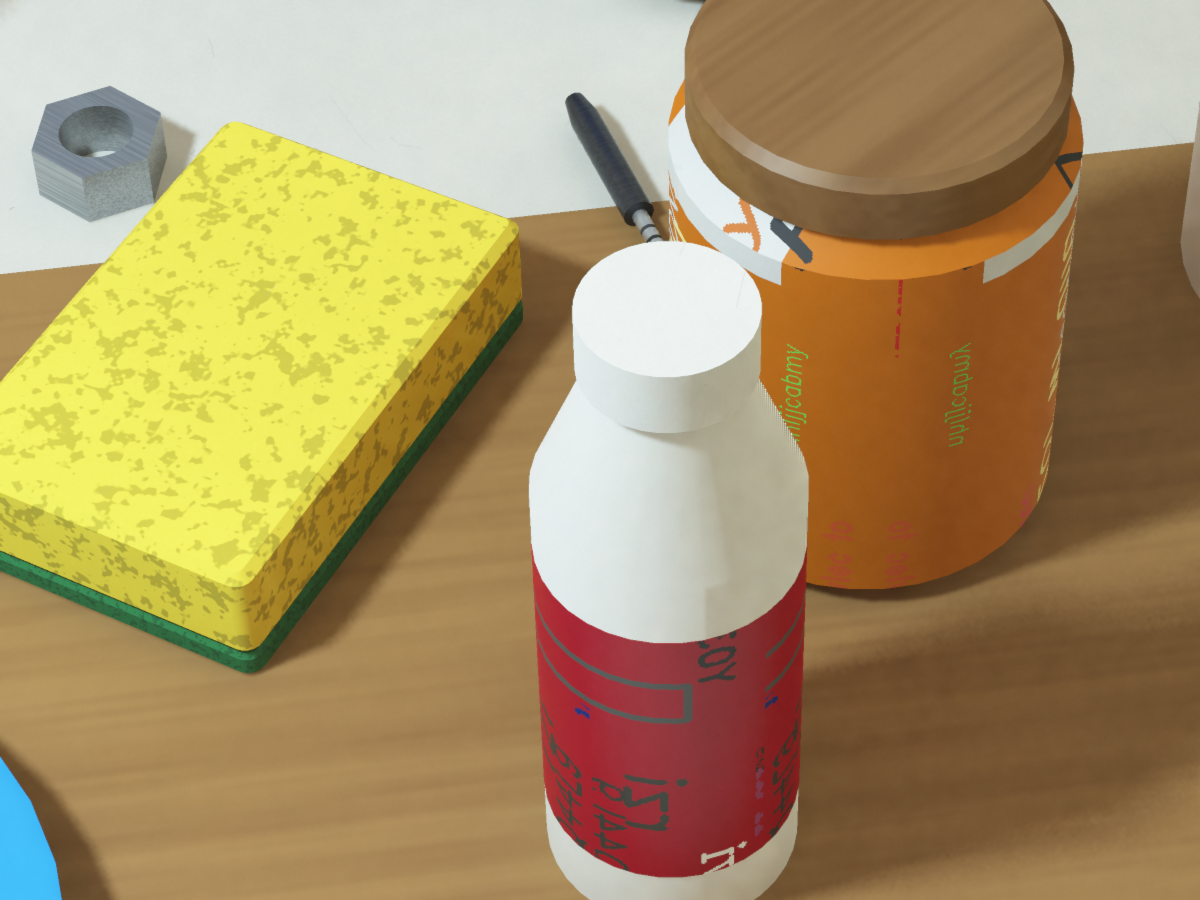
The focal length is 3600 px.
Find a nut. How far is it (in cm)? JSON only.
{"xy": [93, 133], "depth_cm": 79.5}
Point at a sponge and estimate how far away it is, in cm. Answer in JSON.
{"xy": [246, 390], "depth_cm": 70.7}
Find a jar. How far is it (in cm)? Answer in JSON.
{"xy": [893, 254], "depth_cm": 63.6}
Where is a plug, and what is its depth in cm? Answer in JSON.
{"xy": [611, 166], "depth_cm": 78.0}
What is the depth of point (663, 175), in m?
0.79
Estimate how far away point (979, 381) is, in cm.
66.3
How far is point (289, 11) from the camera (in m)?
0.83
